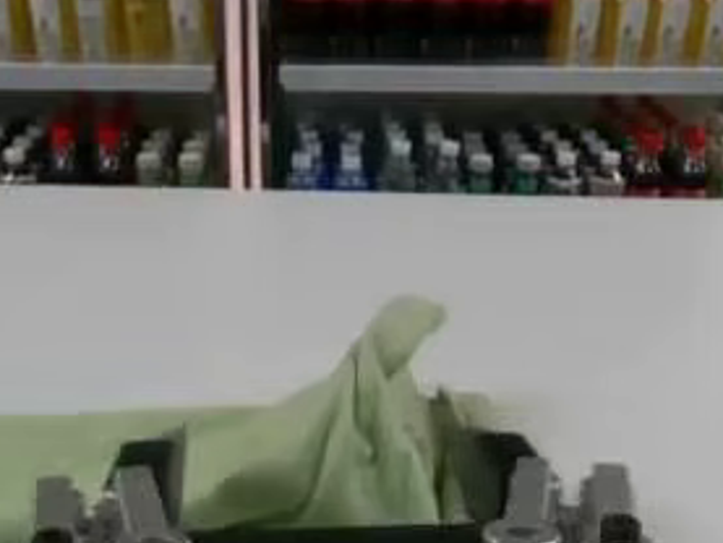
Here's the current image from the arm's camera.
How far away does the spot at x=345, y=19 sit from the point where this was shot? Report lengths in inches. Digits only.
54.3
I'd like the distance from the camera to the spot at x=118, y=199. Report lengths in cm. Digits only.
58.9
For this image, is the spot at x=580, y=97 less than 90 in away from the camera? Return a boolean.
true
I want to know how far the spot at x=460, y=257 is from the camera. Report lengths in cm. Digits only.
52.5
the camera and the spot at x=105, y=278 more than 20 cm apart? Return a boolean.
true
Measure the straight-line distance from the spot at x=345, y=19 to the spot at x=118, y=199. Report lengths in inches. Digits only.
34.4
